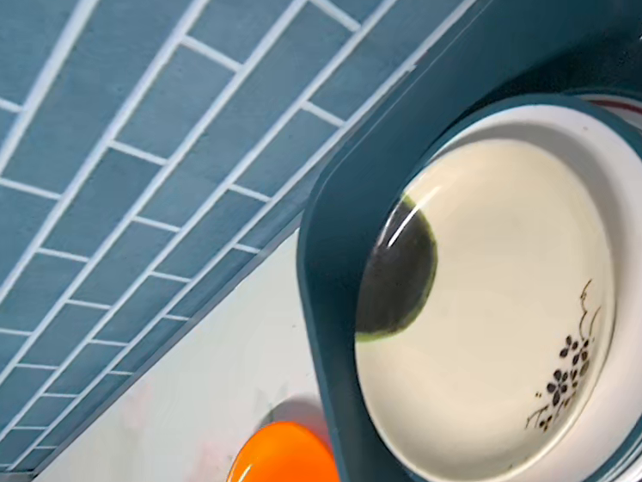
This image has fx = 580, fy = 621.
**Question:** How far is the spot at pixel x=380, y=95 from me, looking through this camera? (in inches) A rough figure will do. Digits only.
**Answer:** 17

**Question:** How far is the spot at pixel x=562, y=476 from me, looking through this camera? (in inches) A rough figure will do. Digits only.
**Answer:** 8

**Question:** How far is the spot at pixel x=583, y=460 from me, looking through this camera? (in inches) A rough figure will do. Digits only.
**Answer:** 8

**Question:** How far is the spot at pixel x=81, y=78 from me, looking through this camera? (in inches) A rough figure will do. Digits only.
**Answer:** 16

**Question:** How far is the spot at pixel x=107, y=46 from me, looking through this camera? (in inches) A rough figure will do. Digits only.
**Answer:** 15

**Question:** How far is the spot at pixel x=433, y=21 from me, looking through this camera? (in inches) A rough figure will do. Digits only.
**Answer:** 15

